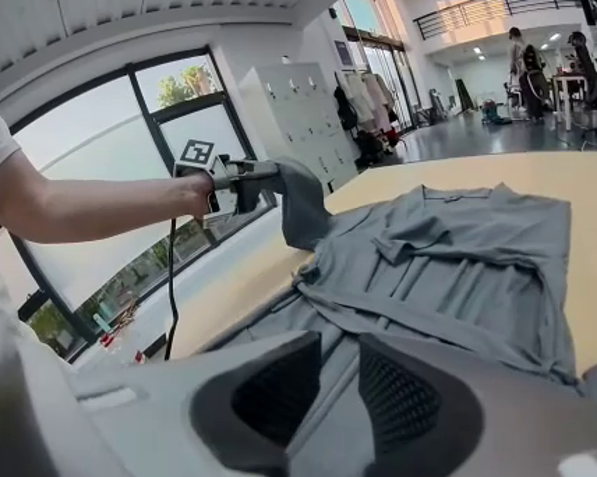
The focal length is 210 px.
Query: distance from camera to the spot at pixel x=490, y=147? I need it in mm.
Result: 1846 mm
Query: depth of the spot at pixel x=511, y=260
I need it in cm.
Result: 18.0 cm
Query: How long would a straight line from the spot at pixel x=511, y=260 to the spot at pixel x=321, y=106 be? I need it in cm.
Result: 249.4 cm
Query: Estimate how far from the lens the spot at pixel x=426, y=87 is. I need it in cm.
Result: 436.6 cm
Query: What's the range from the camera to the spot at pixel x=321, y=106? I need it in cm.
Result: 214.7 cm
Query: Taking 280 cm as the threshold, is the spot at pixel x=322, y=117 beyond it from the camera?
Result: no
